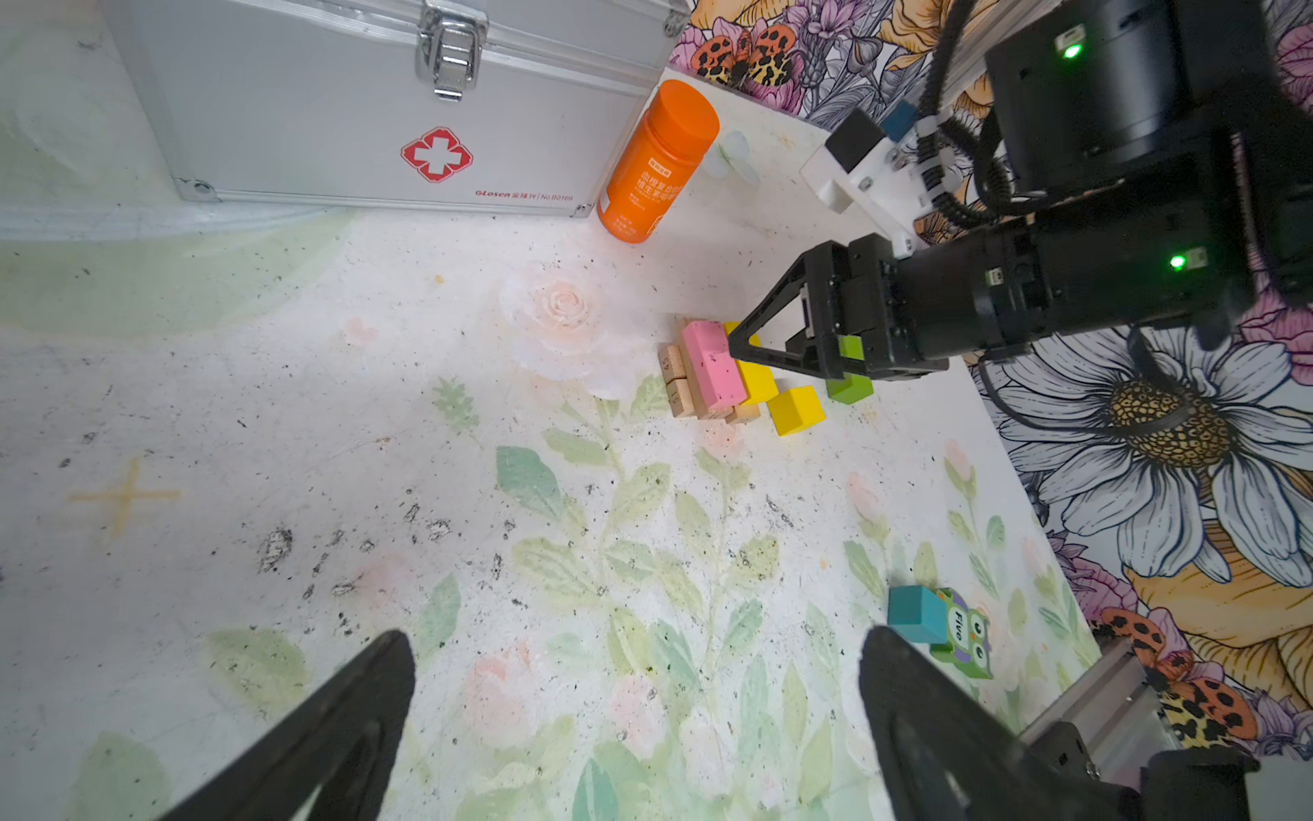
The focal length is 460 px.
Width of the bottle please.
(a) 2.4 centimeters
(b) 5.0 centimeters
(b)
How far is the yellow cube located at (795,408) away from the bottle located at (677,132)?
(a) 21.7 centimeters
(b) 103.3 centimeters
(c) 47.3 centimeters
(a)
